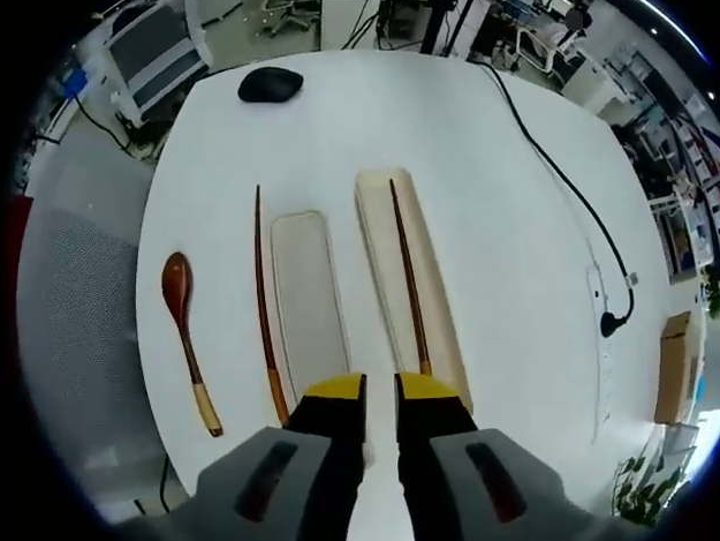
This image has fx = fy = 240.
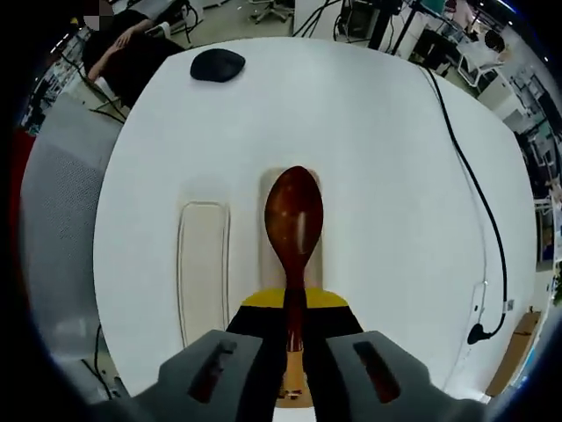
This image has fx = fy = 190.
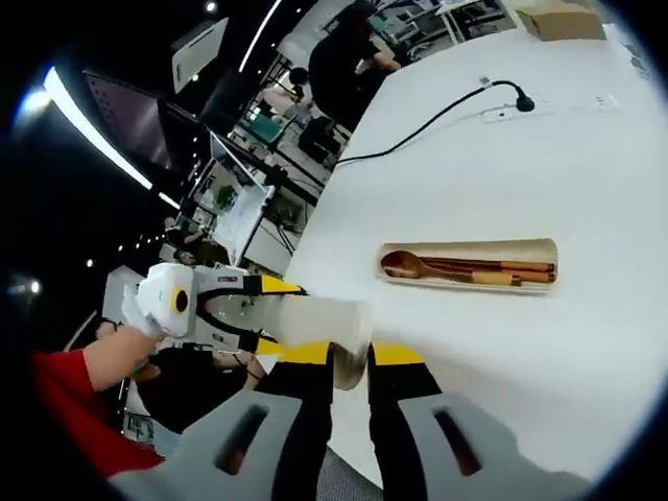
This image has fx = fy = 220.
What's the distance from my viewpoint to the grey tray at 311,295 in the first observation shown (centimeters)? 20.3
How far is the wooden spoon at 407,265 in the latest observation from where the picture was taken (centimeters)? 27.5
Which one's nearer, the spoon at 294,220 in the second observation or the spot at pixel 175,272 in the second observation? spoon at 294,220 in the second observation
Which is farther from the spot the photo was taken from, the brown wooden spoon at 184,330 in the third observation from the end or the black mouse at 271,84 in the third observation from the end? black mouse
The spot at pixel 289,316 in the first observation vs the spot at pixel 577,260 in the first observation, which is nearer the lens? spot at pixel 289,316 in the first observation
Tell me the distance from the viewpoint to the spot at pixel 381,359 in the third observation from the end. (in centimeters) 19.4
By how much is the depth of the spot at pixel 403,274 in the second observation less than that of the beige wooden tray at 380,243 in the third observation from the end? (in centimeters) 5.6
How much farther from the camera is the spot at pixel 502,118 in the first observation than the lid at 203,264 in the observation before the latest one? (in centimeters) 12.6
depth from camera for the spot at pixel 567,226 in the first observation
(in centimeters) 24.2
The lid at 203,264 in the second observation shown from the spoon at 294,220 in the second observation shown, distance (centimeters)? 10.1
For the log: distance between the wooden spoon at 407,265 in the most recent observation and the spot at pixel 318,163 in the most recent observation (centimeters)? 216.0
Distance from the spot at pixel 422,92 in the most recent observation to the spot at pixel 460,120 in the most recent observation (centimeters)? 25.4
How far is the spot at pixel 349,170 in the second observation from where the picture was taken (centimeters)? 18.2
